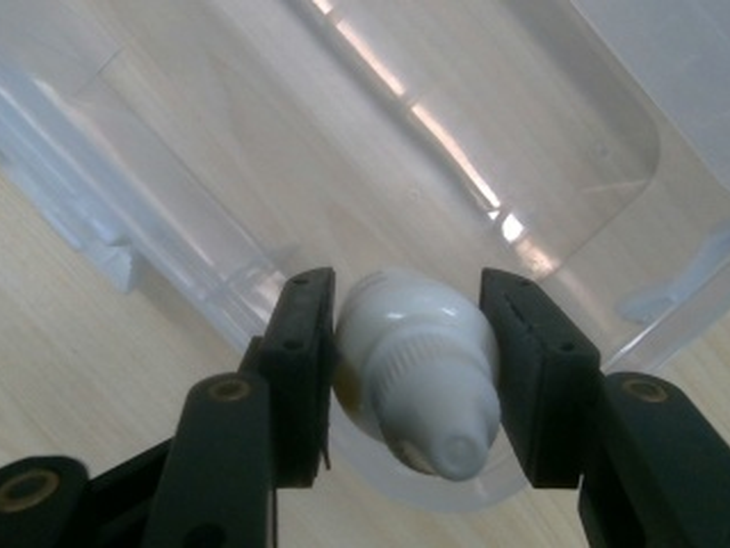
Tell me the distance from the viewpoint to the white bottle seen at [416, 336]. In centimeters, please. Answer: Roughly 8.1 cm.
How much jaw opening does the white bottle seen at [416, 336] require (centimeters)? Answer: Roughly 2.8 cm.
